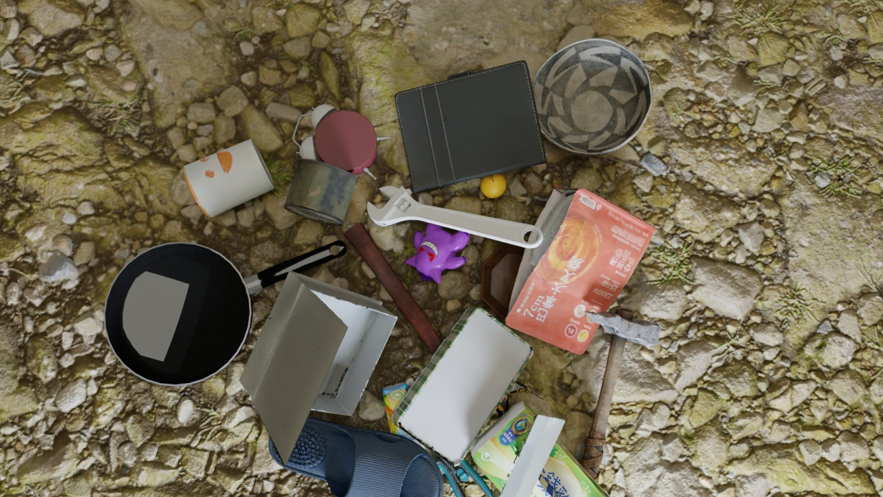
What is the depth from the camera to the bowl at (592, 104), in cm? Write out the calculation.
Edges: (534, 96), (652, 96)
Physical size across the line of sight ≈ 18.2 cm
Size in the image = 652 - 534 = 118 px
Focal length ≈ 630 px
Distance = focal length · physical size / size in the image = 630 · 18.2 / 118 = 97.2 cm
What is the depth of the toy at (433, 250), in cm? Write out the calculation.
Edges: (442, 227), (425, 279)
Physical size across the line of sight ≈ 8.2 cm
Size in the image = √((442 - 425)² + (279 - 227)²) = 55 px
Distance = focal length · physical size / size in the image = 630 · 8.2 / 55 = 93.9 cm
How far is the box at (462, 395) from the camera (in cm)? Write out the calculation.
Edges: (502, 323), (422, 444)
Physical size across the line of sight ≈ 20.7 cm
Size in the image = √((502 - 422)² + (444 - 323)²) = 145 px
Distance = focal length · physical size / size in the image = 630 · 20.7 / 145 = 89.9 cm
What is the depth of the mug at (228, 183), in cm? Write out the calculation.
Edges: (191, 195), (264, 161)
Physical size across the line of sight ≈ 11.7 cm
Size in the image = √((264 - 191)² + (195 - 161)²) = 81 px
Distance = focal length · physical size / size in the image = 630 · 11.7 / 81 = 91.0 cm
